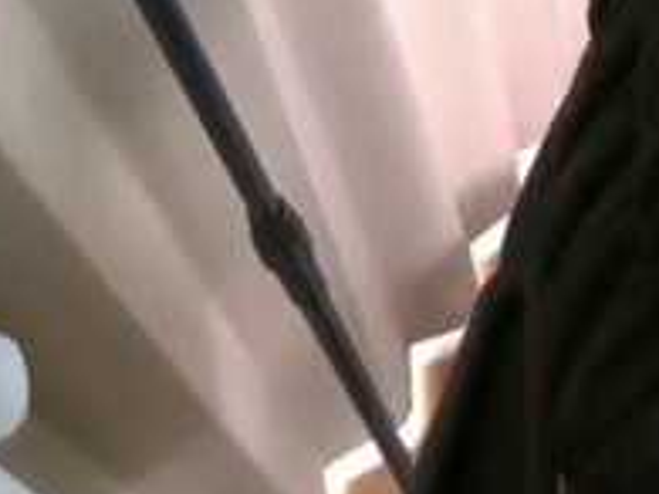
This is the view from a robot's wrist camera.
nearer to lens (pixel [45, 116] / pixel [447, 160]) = Pixel [45, 116].
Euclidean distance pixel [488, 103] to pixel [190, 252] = 51.8 centimeters.
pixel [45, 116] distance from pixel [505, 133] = 79.0 centimeters.
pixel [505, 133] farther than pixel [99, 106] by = 58.7 centimeters.
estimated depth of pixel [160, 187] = 100.9 centimeters.
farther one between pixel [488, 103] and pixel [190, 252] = Pixel [488, 103].
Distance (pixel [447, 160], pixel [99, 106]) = 57.0 centimeters.
